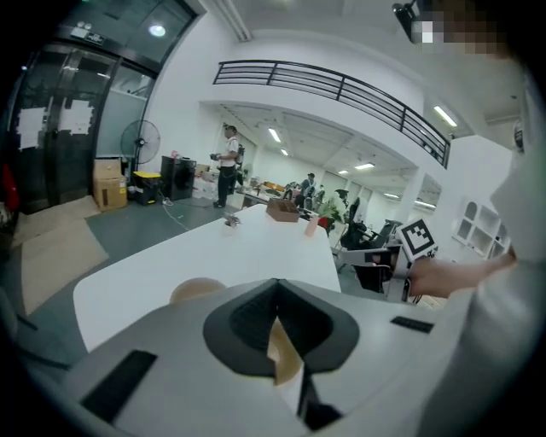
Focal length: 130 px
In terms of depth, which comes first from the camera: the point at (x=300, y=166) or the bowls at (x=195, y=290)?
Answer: The bowls at (x=195, y=290).
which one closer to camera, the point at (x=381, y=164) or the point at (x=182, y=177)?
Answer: The point at (x=182, y=177).
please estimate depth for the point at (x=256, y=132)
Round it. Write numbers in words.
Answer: Sixteen feet.
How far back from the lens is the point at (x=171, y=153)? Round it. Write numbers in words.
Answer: Seven feet.
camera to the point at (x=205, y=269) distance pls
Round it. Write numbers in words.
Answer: One foot.
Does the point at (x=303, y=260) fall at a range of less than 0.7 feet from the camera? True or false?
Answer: False.
